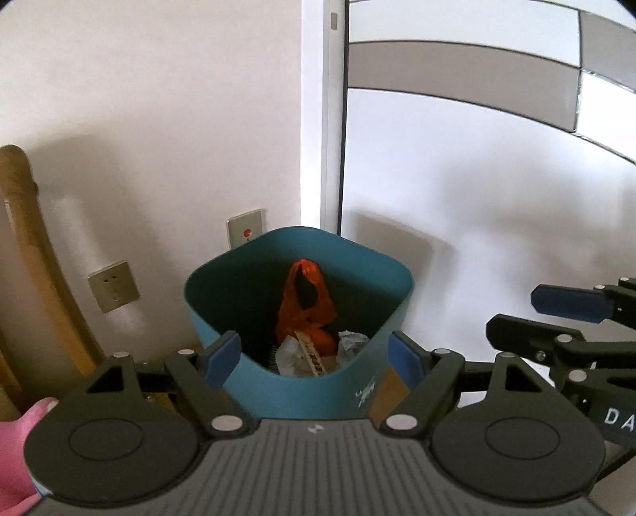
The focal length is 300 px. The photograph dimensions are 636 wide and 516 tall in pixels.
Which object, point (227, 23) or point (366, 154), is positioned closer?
point (227, 23)

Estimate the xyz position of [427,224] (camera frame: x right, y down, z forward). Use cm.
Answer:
(19.0, -7.2, 48.8)

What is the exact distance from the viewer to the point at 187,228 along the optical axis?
1.535ft

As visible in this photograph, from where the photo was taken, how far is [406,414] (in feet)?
0.204

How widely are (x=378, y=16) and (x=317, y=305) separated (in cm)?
52.2

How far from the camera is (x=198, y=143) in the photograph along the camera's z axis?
1.361ft

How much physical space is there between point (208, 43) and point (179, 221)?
0.990 feet

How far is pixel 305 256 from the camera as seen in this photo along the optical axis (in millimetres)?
469

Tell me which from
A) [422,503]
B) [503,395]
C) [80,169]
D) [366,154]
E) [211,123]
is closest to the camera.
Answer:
[422,503]

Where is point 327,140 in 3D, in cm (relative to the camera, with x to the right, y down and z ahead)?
(1.7, -24.2, 52.9)

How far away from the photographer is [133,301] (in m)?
0.443

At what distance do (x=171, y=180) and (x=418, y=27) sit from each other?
18.54 inches

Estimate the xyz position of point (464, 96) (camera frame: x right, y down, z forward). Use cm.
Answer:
(21.5, -25.1, 34.2)

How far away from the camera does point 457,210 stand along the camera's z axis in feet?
1.417

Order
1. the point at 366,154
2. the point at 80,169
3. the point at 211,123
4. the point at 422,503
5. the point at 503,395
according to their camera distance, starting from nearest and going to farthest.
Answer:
the point at 422,503
the point at 503,395
the point at 80,169
the point at 211,123
the point at 366,154

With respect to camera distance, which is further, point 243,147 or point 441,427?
point 243,147

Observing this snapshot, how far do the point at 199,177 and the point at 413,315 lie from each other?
494mm

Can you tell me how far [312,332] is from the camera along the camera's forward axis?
0.456m

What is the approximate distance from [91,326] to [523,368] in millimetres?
566

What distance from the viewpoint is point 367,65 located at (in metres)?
0.440

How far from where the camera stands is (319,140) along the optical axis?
526mm

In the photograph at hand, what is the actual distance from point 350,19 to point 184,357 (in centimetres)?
60.1

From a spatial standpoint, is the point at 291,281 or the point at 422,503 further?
the point at 291,281
